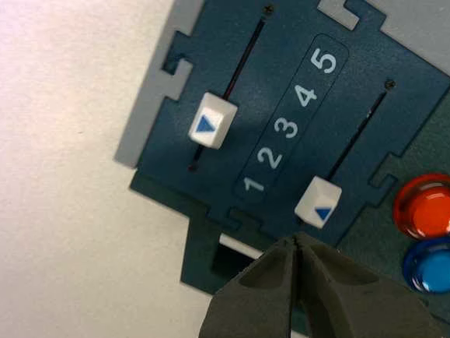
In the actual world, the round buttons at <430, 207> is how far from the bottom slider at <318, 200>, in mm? 51 millimeters
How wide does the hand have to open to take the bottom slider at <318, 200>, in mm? 15 millimeters
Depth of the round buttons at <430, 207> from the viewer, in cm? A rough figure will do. 15 centimeters
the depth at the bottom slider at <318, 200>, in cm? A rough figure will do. 14 centimeters
